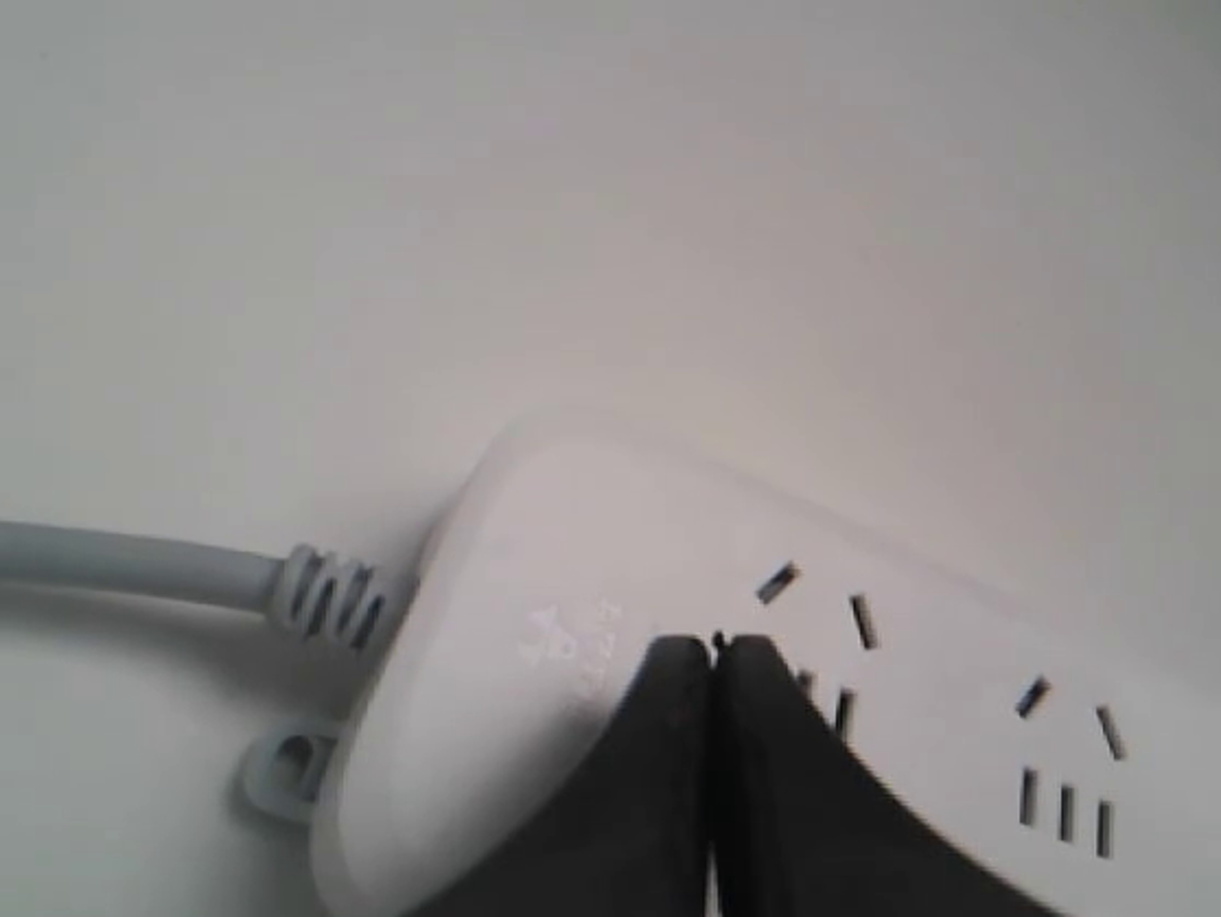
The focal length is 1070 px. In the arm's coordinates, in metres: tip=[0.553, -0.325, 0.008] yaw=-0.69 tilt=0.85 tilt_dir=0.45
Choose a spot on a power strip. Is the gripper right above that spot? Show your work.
Power strip: pixel (506, 594)
Spot straight below the gripper: (581, 798)
Error right in the image ≈ -0.020 m
Error up in the image ≈ 0.021 m
Image right, in the arm's axes = (cos(yaw), sin(yaw)) = (cos(-0.69), sin(-0.69)) = (0.771, -0.637)
Image up, in the arm's axes = (-sin(yaw), cos(yaw)) = (0.637, 0.771)
Move = error right * image right + error up * image up = -0.020 * (0.771, -0.637) + 0.021 * (0.637, 0.771) = (-0.002, 0.029) m
Goal = tip + move = (0.553, -0.325) + (-0.002, 0.029) = (0.551, -0.296) m
Length of the move = sqrt((-0.002)^2 + 0.029^2) = 0.029 m
Lined up (within 0.02 m)? 0.029 >= 0.02, so no
